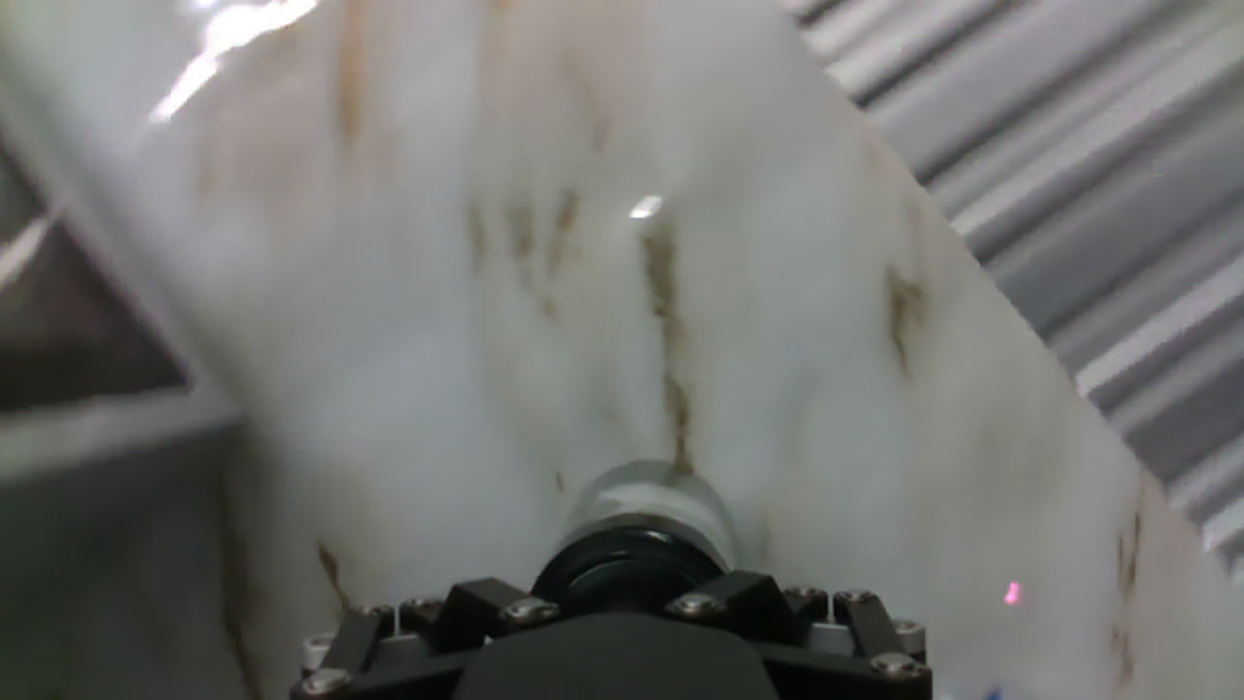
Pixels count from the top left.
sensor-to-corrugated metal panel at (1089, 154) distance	34 cm.
